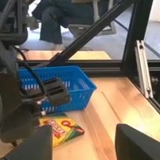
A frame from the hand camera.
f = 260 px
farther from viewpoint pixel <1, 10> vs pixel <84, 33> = pixel <84, 33>
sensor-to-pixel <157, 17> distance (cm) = 422
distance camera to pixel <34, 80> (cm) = 59
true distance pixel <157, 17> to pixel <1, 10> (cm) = 424
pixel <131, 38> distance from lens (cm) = 68
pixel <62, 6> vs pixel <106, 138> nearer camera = pixel <106, 138>
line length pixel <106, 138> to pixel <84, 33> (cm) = 28
